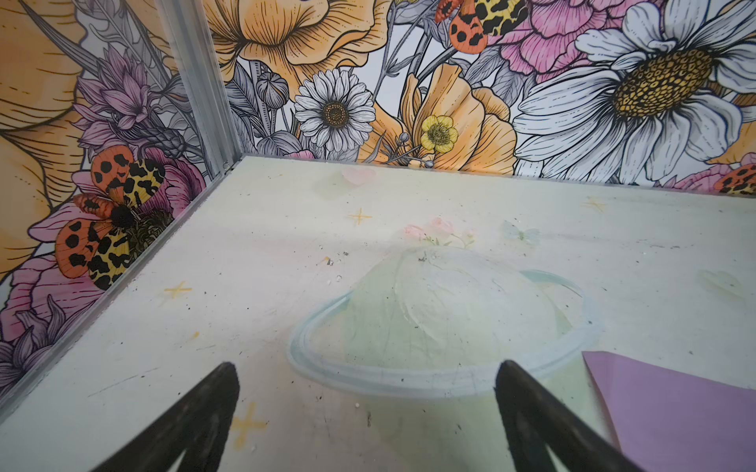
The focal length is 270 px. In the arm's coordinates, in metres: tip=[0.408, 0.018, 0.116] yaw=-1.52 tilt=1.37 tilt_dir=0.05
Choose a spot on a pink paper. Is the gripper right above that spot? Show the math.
Pink paper: pixel (683, 420)
Spot straight below the gripper: (360, 464)
Error right in the image ≈ 0.218 m
Error up in the image ≈ 0.021 m
Image right, in the arm's axes = (cos(yaw), sin(yaw)) = (cos(-1.52), sin(-1.52)) = (0.051, -0.999)
Image up, in the arm's axes = (-sin(yaw), cos(yaw)) = (0.999, 0.051)
Move = error right × image right + error up × image up = 0.218 × (0.051, -0.999) + 0.021 × (0.999, 0.051) = (0.032, -0.217) m
New position = tip + move = (0.408, 0.018) + (0.032, -0.217) = (0.440, -0.199) m
Length of the move = √(0.032² + (-0.217)²) = 0.219 m
Lined up (within 0.02 m)? 0.219 ≥ 0.02, so no
